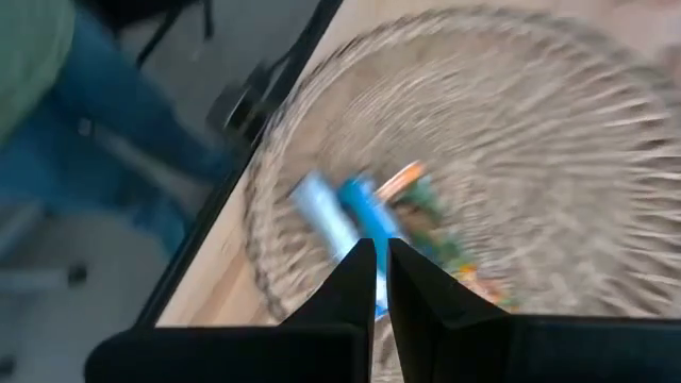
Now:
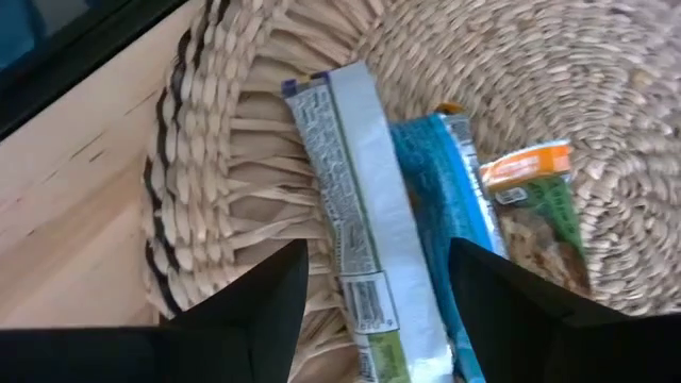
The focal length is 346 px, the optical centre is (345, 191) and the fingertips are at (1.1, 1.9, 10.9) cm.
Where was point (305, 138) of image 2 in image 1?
[301, 211]
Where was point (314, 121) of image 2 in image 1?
[303, 204]
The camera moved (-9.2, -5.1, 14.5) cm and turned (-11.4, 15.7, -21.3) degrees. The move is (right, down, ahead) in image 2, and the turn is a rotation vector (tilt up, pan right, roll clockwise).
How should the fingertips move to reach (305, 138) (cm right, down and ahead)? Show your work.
Match in image 1: (301, 211)
Lens distortion: small
Corrected for the turn = (301, 211) rotated by (11.4, -15.7, 21.3) degrees = (208, 104)
Shift in x = 208 - 305 = -97 px
Pixels from centre = 208 - 345 = -137 px
Depth = (focal length * move right - pixels from centre * move ahead) / shift = (346 * (-9.2) - (-137) * 14.5) / (-97) = (-3183.2 - (-1986.5)) / (-97) = -1196.7 / (-97) = 12.3 cm
Right of the camera = (x - centre x) * depth / focal length = (305 - 345) * 12.3 / 346 = -1.4 cm
Down from the camera = (y - centre y) * depth / focal length = (138 - 191) * 12.3 / 346 = -1.9 cm
From the fingertips = (right, down, depth) - fingertips = (-1.4, -1.9, 12.3) - (1.1, 1.9, 10.9) = (-2.5, -3.8, 1.4) cm
Is that point where the fingertips would close? no
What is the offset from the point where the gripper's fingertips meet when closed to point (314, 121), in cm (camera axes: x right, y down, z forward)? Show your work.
Match in image 1: (303, 204)
Lens distortion: small
Corrected for the turn = (303, 204) rotated by (11.4, -15.7, 21.3) degrees = (213, 98)
Shift in x = 213 - 314 = -101 px
Pixels from centre = 213 - 345 = -132 px
Depth = (focal length * move right - pixels from centre * move ahead) / shift = (346 * (-9.2) - (-132) * 14.5) / (-101) = (-3183.2 - (-1914)) / (-101) = -1269.2 / (-101) = 12.6 cm
Right of the camera = (x - centre x) * depth / focal length = (314 - 345) * 12.6 / 346 = -1.1 cm
Down from the camera = (y - centre y) * depth / focal length = (121 - 191) * 12.6 / 346 = -2.5 cm
From the fingertips = (right, down, depth) - fingertips = (-1.1, -2.5, 12.6) - (1.1, 1.9, 10.9) = (-2.2, -4.4, 1.7) cm
Is that point where the fingertips would close? no
